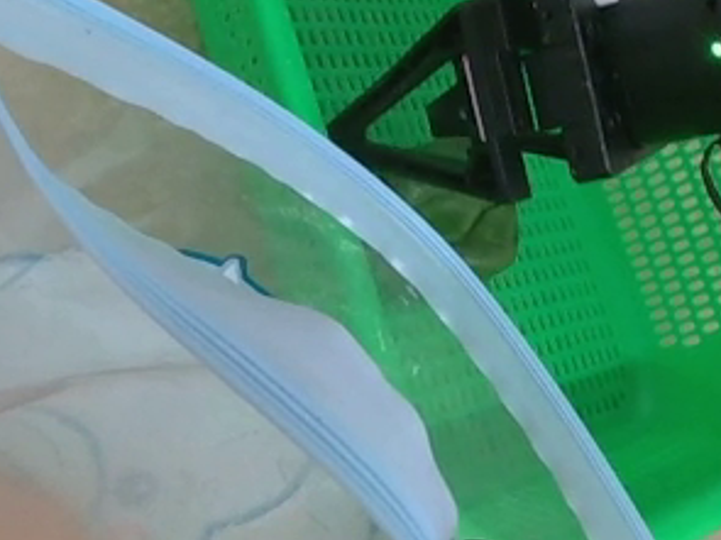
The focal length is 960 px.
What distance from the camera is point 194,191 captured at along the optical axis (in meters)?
0.38

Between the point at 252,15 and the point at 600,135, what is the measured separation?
0.395 feet

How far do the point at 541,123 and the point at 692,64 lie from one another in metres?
0.05

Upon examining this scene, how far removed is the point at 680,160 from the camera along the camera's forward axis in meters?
0.47

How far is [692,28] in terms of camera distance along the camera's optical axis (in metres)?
0.30

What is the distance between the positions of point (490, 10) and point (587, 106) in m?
0.04

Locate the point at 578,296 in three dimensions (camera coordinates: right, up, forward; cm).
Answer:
(11.1, -1.4, 48.1)

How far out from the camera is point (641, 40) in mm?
309

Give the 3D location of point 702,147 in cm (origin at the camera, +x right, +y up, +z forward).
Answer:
(17.0, 6.1, 46.1)

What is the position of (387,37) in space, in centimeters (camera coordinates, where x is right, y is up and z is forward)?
(1.4, 11.4, 46.9)

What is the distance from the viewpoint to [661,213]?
1.572 feet

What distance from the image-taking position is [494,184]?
318 millimetres

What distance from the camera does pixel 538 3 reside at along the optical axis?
302 millimetres

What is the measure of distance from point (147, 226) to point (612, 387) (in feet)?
0.80

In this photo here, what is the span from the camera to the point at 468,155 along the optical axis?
0.33m

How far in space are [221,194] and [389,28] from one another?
0.14m

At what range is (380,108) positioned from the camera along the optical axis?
1.122 ft
